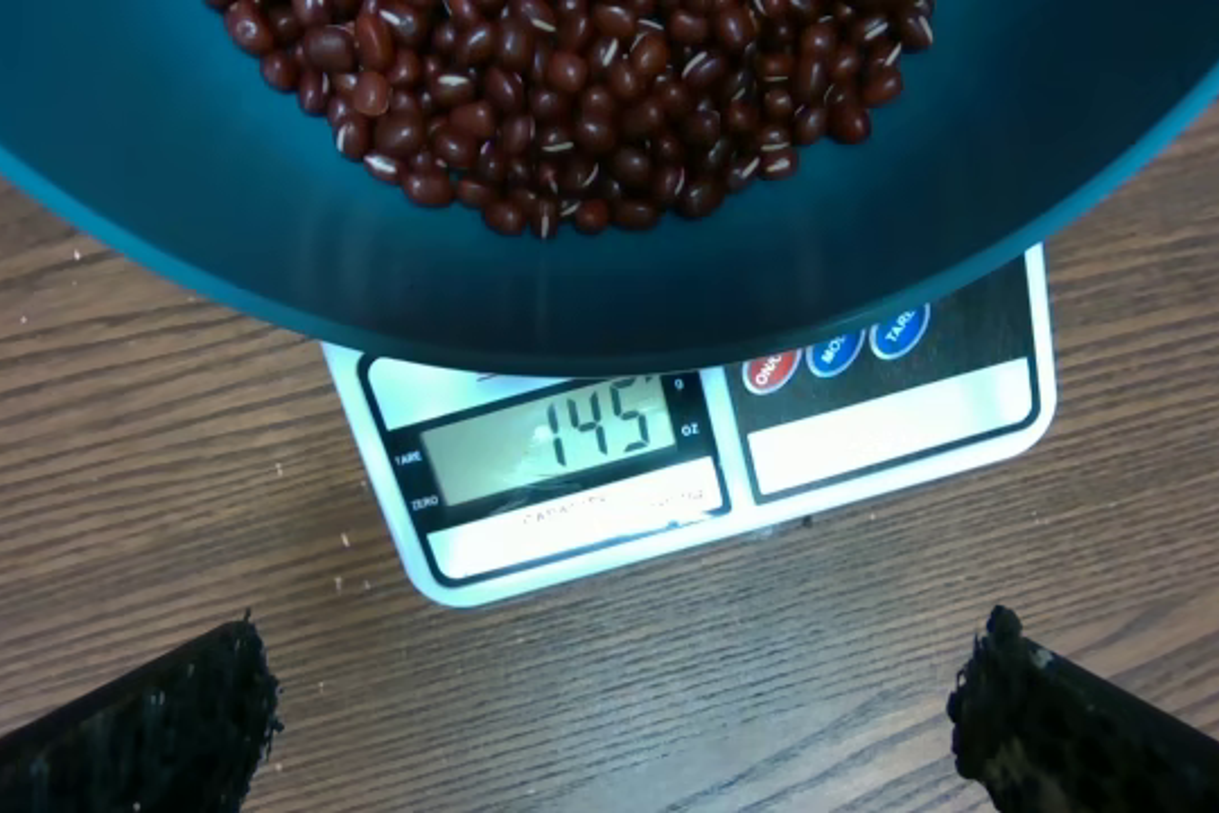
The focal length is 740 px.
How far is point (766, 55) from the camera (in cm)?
12.1
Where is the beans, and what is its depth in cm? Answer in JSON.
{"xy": [583, 91], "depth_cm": 11.8}
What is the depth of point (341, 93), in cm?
11.8
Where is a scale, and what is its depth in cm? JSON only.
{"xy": [696, 452], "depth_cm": 16.2}
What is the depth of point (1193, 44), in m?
0.073
